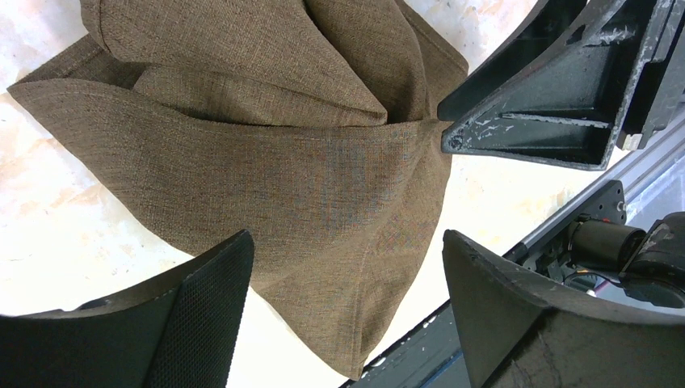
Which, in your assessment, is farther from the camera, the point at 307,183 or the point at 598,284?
the point at 598,284

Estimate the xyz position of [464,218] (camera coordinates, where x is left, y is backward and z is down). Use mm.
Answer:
(-115, -346, 24)

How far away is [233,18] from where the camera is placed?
169 mm

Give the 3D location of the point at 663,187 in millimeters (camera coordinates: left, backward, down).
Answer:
(-465, -508, -10)

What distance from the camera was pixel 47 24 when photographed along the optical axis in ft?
0.601

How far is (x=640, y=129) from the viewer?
0.162 m

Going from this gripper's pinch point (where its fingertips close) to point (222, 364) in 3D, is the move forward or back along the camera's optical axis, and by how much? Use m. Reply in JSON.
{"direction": "back", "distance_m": 0.037}

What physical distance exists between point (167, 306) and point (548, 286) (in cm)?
9.1

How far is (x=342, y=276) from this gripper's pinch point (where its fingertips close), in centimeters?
12.5

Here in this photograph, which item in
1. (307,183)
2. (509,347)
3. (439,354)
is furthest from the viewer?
(439,354)

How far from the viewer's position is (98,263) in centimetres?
21.3

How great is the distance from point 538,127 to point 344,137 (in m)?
0.102

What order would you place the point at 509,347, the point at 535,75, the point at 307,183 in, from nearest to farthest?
the point at 509,347
the point at 535,75
the point at 307,183

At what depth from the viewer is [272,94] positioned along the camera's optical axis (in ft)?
0.627

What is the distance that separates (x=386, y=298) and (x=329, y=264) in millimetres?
77

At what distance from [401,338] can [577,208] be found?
27.4 cm

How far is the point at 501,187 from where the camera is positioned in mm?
362

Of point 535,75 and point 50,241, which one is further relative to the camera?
point 50,241

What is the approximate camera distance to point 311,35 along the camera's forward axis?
18.0 cm

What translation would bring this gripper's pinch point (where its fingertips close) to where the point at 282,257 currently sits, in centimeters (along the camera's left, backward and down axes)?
(3.8, -5.2, 1.7)

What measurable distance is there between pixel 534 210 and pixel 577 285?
0.443ft

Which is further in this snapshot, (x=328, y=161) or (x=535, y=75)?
(x=328, y=161)

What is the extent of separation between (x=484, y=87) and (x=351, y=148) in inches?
3.63

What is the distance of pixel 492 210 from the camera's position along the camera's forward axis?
0.361 metres

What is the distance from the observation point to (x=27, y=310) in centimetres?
20.1

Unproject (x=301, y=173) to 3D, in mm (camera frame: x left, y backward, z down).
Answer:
(26, -196, -12)

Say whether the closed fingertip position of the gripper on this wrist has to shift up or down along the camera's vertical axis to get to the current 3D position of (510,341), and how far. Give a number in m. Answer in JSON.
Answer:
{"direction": "down", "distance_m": 0.018}
